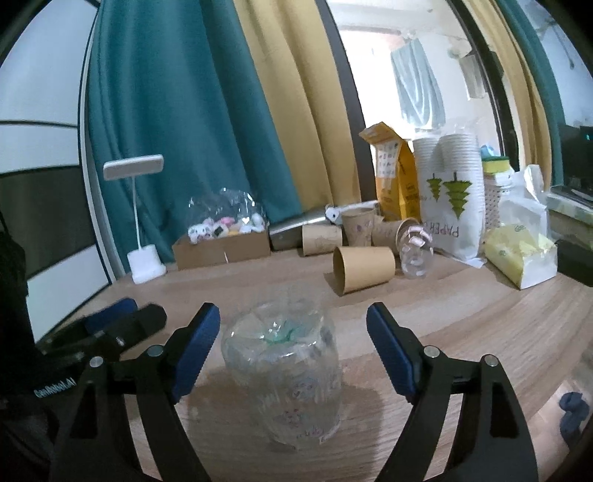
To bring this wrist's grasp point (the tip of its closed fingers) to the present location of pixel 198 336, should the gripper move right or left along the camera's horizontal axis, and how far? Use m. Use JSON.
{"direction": "left", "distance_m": 0.043}

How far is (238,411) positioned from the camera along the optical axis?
0.157 m

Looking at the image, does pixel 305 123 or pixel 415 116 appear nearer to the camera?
pixel 305 123

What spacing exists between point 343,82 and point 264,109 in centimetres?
29.7

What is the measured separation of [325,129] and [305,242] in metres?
0.287

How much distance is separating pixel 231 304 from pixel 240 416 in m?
0.214

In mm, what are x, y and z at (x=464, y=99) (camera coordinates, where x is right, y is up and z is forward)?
(1205, 1003, 1019)

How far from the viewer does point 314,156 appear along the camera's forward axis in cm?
54.0

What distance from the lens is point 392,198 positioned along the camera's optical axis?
455mm

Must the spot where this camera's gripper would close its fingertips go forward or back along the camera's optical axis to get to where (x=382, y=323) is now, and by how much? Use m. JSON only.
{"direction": "back", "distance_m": 0.031}

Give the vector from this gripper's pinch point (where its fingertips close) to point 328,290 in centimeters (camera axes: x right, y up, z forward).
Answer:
(5.4, -3.7, 21.5)

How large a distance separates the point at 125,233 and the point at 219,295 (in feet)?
1.513

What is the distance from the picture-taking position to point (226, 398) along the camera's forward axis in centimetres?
17.3

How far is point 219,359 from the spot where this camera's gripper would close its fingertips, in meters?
0.163

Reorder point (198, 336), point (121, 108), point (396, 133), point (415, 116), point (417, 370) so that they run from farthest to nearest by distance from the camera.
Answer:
point (415, 116) > point (121, 108) > point (396, 133) > point (198, 336) > point (417, 370)

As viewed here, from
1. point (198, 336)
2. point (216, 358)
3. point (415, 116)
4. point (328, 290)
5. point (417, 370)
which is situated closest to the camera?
point (417, 370)

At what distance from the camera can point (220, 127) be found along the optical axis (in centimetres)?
58.1

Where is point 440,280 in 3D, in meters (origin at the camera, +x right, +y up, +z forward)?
(0.219, -0.056, 0.284)

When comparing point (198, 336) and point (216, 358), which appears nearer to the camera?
point (198, 336)

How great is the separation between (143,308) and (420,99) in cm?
176.6

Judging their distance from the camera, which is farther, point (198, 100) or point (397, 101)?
point (397, 101)

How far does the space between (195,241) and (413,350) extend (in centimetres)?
54.1

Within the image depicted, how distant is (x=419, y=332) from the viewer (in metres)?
0.205

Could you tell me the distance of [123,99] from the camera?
1.530 ft

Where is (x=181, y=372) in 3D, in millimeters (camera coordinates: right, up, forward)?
(-42, -49, 68)

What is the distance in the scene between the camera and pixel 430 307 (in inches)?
9.37

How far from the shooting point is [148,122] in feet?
1.703
